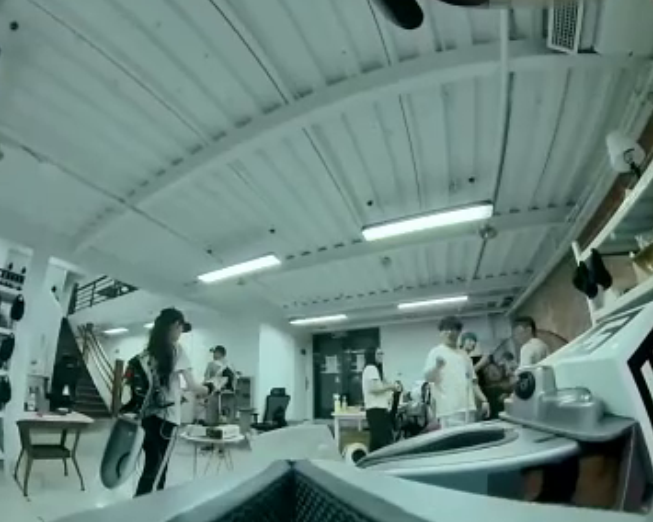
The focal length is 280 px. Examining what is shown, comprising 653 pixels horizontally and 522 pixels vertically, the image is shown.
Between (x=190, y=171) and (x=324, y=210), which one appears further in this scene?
(x=324, y=210)

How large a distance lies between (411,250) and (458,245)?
66.1cm

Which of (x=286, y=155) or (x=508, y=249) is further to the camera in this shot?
(x=508, y=249)

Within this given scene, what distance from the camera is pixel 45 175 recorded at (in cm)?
196.7

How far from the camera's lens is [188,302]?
4.516 metres

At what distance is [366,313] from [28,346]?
5.313 meters

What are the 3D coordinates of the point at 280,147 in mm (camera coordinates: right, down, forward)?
(-364, -963, 2328)

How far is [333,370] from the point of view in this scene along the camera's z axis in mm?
5274

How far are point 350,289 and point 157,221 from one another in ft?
11.423

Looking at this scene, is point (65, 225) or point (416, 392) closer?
point (65, 225)

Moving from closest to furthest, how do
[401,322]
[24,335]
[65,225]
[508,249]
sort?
[24,335]
[65,225]
[508,249]
[401,322]

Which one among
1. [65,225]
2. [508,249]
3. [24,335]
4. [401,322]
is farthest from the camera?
[401,322]

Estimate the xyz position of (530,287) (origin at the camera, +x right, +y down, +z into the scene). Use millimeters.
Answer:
(3436, 297, 4264)

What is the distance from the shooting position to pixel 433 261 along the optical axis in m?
4.247

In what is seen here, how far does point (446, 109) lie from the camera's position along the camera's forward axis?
6.652 feet

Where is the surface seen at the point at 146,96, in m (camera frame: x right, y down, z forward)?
(-1.220, -1.257, 1.686)

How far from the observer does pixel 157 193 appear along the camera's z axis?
2335mm

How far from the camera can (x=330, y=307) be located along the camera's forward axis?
209.13 inches

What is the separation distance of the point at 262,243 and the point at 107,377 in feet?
15.080

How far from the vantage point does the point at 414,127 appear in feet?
7.195

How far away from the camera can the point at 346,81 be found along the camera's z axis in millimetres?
1832

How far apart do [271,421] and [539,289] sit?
5193 millimetres

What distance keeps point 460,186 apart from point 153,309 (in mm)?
5039
